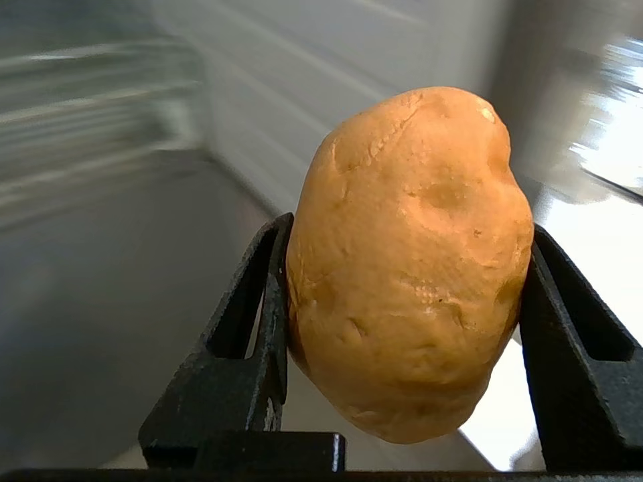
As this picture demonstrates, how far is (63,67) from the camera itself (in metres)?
0.605

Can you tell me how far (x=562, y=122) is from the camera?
0.901ft

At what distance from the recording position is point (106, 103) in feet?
2.137

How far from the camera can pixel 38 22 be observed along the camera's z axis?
1.859 ft

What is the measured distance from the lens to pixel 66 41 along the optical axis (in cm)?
58.7

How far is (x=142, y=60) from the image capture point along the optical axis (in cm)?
63.0

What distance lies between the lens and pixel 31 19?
562mm

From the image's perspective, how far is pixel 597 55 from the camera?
24.0 centimetres

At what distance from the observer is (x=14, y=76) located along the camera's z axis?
23.39 inches
